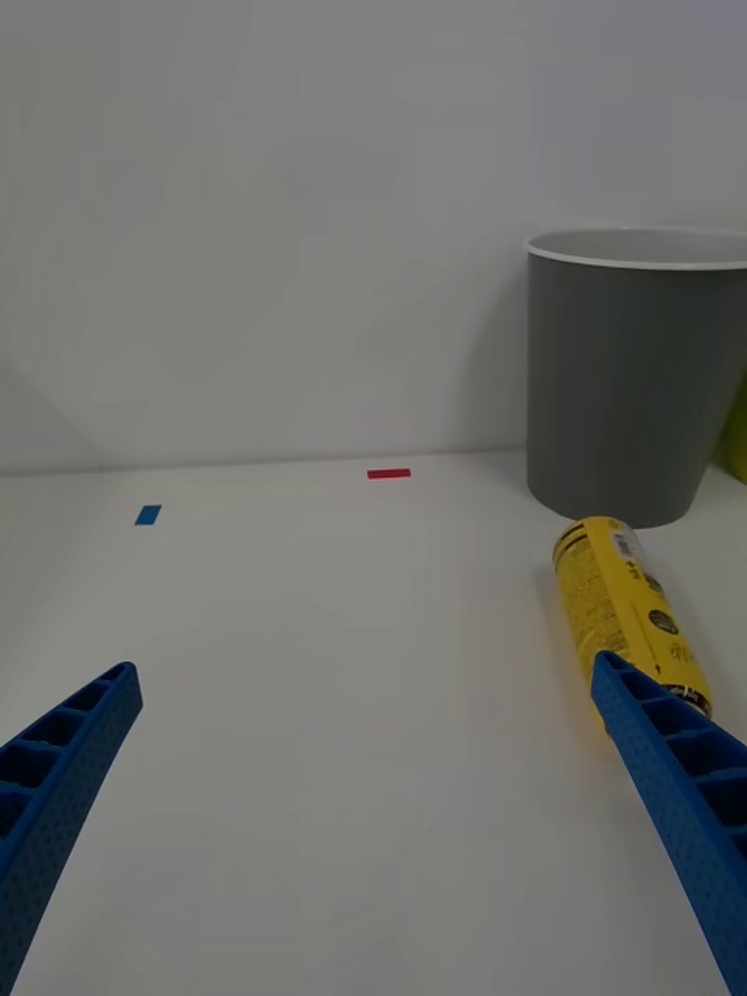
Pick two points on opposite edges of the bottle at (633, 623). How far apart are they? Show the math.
True size ≈ 6.2 cm
Opposite edges: (577, 651), (669, 606)
Size in the image = √((669 - 577)² + (651 - 606)²) = 102 px
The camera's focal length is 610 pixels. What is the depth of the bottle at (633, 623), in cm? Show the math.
Distance from the camera = focal length · true size / size in the image = 610 · 6.2 / 102 = 37.1 cm
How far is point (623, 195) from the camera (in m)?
0.567
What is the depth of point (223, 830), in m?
0.319
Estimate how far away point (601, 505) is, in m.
0.542
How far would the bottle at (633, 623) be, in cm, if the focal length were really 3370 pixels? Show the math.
Distance from the camera = focal length · true size / size in the image = 3370 · 6.2 / 102 = 204.8 cm
